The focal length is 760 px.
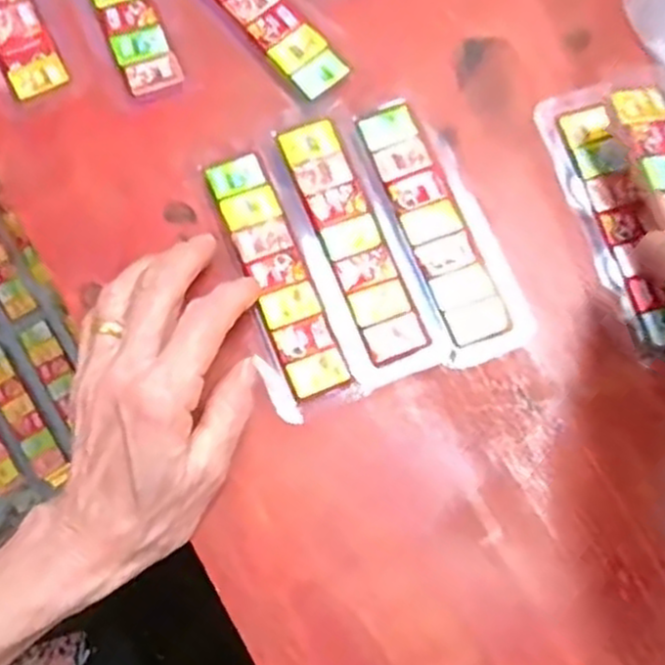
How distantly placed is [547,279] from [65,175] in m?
0.230

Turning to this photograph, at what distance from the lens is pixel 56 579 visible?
29.1cm

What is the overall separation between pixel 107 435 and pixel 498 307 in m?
0.181

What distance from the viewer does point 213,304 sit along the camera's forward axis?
315 millimetres

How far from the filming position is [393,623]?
30.9cm

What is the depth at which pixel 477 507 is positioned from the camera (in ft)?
1.085

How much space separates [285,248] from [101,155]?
0.099 metres

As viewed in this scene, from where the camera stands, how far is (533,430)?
34.6cm

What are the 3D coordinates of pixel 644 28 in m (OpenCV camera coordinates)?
(0.137, -0.132, 0.379)

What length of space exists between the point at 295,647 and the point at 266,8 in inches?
12.02

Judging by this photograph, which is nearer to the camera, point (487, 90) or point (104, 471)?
point (104, 471)

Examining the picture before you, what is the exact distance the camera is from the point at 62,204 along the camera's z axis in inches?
14.09

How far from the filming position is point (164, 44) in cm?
39.1

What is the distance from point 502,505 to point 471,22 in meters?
0.242

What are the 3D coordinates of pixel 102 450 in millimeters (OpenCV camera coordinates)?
(-94, 48, 300)

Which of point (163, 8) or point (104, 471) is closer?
point (104, 471)

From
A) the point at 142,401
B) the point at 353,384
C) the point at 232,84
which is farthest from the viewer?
the point at 232,84

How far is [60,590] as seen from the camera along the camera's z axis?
0.291m

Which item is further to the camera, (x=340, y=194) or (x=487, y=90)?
(x=487, y=90)

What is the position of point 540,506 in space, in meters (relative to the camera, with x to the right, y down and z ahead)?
(0.091, 0.077, 0.335)

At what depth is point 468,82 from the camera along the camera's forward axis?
1.326 ft

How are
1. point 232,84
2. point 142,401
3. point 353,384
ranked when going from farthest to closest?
point 232,84 > point 353,384 > point 142,401

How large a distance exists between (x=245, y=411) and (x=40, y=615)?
0.119 meters
